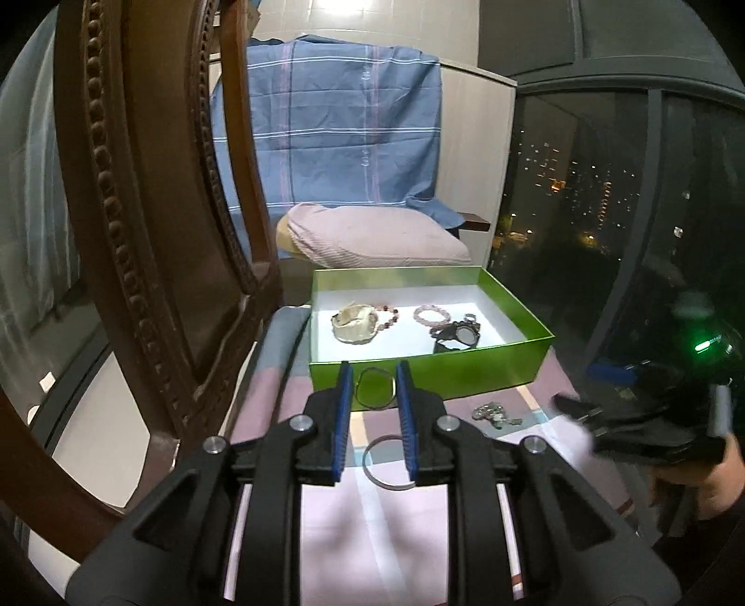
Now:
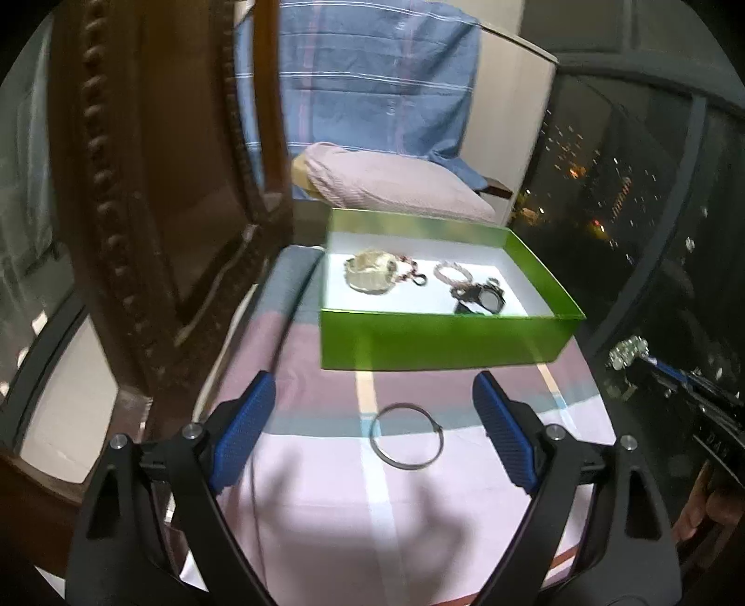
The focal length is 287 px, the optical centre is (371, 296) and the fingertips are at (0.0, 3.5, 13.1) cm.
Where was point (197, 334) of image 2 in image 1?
[210, 391]
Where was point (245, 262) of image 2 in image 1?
[243, 328]
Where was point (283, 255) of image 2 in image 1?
[275, 318]
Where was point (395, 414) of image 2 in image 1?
[385, 445]
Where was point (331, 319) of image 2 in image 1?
[322, 370]
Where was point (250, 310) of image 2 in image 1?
[251, 368]
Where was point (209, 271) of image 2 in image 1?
[214, 339]
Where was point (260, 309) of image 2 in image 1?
[260, 366]
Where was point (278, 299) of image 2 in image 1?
[274, 356]
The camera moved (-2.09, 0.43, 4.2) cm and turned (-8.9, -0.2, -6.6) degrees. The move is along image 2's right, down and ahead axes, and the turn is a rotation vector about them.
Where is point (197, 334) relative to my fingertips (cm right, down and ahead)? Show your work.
In image 1: (210, 391)
Lens distortion: too large to triangulate
Estimated depth ≈ 14.9 cm
Right of the camera ≈ -10.6 cm
Down from the camera ≈ 2.3 cm
From the fingertips = (right, down, depth) − fingertips = (-10.6, 2.3, 14.9) − (0.0, 3.5, 13.1) = (-10.6, -1.2, 1.8) cm
Would the fingertips close on that exact spot? no
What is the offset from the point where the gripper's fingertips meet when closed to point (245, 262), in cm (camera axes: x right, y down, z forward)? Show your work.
In image 1: (243, 328)
Lens distortion: small
Without the rotation = (243, 328) rotated by (8.9, 0.2, 6.6) degrees = (244, 269)
Disparity in y = 269 − 262 = 7 px, too small to triangulate
Estimated depth ≈ 22.2 cm
Right of the camera ≈ -10.6 cm
Down from the camera ≈ -2.8 cm
From the fingertips = (right, down, depth) − fingertips = (-10.6, -2.8, 22.2) − (0.0, 3.5, 13.1) = (-10.6, -6.3, 9.1) cm
Would the fingertips close on that exact spot? no
